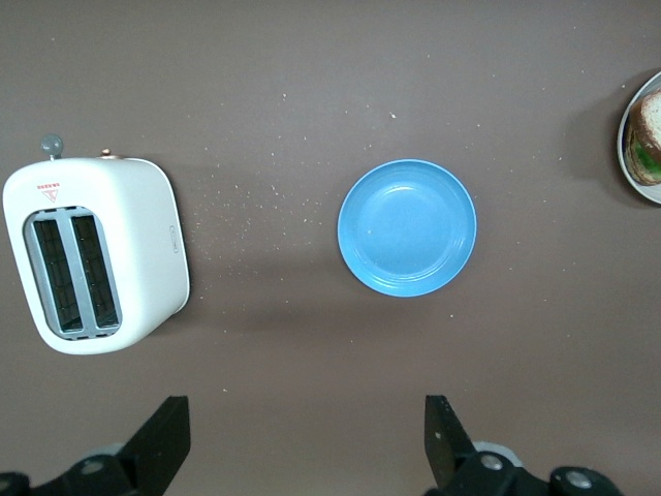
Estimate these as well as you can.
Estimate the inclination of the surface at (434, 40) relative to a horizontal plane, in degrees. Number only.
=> 0
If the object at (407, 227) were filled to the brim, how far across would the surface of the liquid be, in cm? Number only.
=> 18.6
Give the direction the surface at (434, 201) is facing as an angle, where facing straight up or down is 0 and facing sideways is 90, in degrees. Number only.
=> 6
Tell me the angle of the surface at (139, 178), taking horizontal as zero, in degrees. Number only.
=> 90
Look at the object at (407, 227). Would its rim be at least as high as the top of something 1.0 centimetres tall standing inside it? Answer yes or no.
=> Yes.
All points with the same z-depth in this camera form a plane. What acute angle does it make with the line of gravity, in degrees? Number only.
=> 80
